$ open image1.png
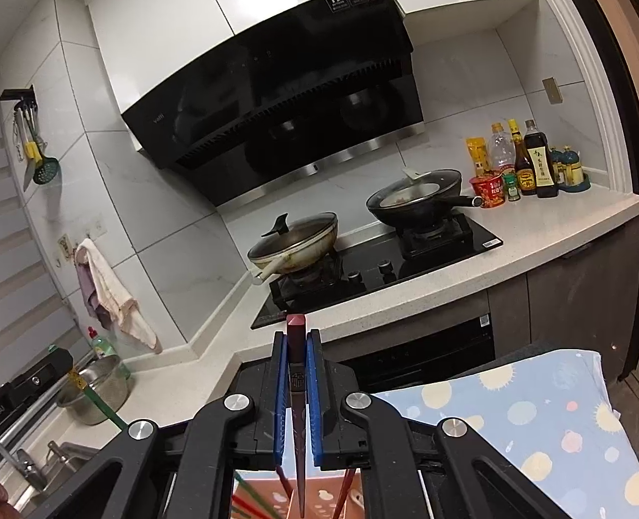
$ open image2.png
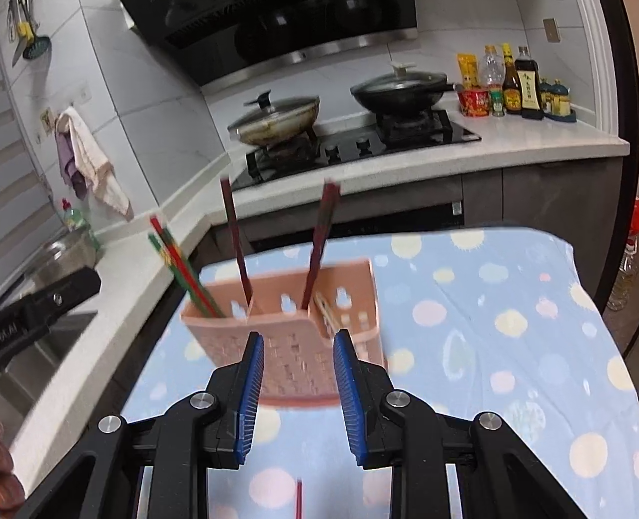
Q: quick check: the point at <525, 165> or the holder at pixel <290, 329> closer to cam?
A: holder at pixel <290, 329>
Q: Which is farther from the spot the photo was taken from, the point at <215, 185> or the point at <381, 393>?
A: point at <215, 185>
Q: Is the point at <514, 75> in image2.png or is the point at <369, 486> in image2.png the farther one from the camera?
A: point at <514, 75> in image2.png
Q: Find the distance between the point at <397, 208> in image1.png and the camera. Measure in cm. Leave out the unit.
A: 85.5
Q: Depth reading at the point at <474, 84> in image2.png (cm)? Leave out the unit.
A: 98.1
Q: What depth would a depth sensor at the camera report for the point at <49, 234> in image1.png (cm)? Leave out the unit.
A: 76.4
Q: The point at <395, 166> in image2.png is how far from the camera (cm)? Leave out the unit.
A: 69.7
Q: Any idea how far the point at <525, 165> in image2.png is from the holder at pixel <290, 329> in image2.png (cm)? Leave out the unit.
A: 75.1
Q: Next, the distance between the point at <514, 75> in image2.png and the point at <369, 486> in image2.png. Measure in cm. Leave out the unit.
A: 123.1
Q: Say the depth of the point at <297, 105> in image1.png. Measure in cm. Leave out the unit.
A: 89.3
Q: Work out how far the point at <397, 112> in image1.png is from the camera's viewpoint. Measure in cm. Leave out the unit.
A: 97.4
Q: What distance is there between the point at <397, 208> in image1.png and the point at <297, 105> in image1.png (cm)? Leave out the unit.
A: 44.8
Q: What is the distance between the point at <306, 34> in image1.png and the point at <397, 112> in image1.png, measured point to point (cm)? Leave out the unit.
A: 43.2
